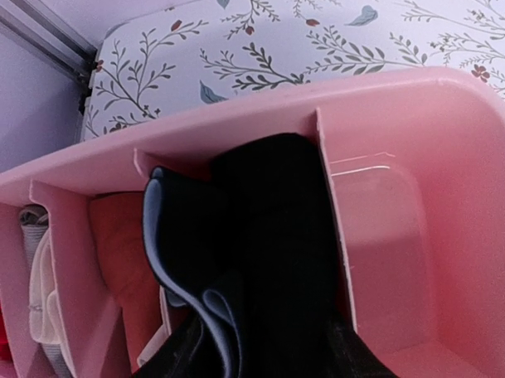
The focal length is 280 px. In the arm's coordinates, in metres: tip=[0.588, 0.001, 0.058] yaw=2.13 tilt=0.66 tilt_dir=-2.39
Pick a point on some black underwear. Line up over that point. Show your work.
Black underwear: at (265, 245)
Going straight down, the gripper lands at: (264, 317)
Offset right in the picture ≈ 0.003 m
Offset up in the picture ≈ 0.028 m
Picture right, in the arm's axes = (cos(yaw), sin(yaw)) = (cos(2.13), sin(2.13)) = (-0.531, 0.848)
Picture up, in the arm's axes = (-sin(yaw), cos(yaw)) = (-0.848, -0.531)
Move = offset right × picture right + offset up × picture up = 0.003 × (-0.531, 0.848) + 0.028 × (-0.848, -0.531) = (-0.025, -0.012) m
Goal = tip + move = (0.588, 0.001) + (-0.025, -0.012) = (0.563, -0.011) m
Length of the move = √((-0.025)² + (-0.012)²) = 0.028 m
Lined up already (within 0.02 m)? 0.028 ≥ 0.02, so no
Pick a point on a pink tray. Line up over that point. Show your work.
Pink tray: at (431, 187)
Going straight down, the gripper lands at: (264, 317)
Offset right in the picture ≈ 0.082 m
Offset up in the picture ≈ 0.050 m
Picture right, in the arm's axes = (cos(yaw), sin(yaw)) = (cos(2.13), sin(2.13)) = (-0.531, 0.848)
Picture up, in the arm's axes = (-sin(yaw), cos(yaw)) = (-0.848, -0.531)
Move = offset right × picture right + offset up × picture up = 0.082 × (-0.531, 0.848) + 0.050 × (-0.848, -0.531) = (-0.086, 0.043) m
Goal = tip + move = (0.588, 0.001) + (-0.086, 0.043) = (0.502, 0.044) m
Length of the move = √((-0.086)² + 0.043²) = 0.096 m
Lined up already (within 0.02 m)? 0.096 ≥ 0.02, so no
